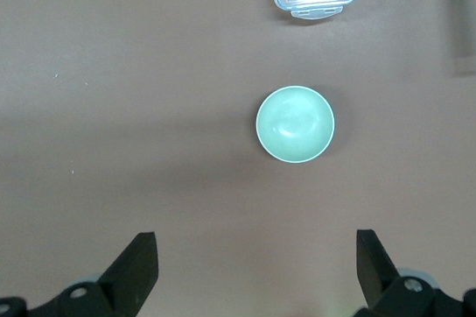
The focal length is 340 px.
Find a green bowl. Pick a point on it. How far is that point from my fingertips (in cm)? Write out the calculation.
Where the fingertips would meet: at (257, 236), depth ~ 16.4 cm
Green bowl: at (296, 124), depth ~ 62.3 cm
Forward = object depth - fingertip depth = 62.3 - 16.4 = 45.9 cm
Right of the fingertips ~ 4.1 cm
Down from the fingertips ~ -3.9 cm
Total distance = sqrt(forward**2 + right**2 + down**2) = sqrt(45.9**2 + 4.1**2 + (-3.9)**2) = 46.2 cm
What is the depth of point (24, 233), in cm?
68.3
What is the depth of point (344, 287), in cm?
67.6
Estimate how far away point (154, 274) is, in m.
0.148
